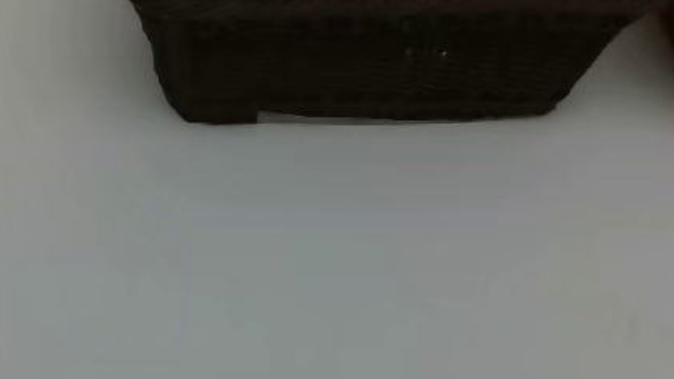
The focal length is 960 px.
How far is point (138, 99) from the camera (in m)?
0.58
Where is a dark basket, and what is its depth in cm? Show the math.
Location: (384, 53)
Endpoints: (145, 33), (617, 33)
Apparent span = 617 - 145 = 472 px
Real span ~ 25.3 cm
Distance = focal length * real span / apparent span = 960 * 25.3 / 472 = 51.5 cm
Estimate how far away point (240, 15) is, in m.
0.48
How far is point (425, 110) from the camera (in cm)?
57.1
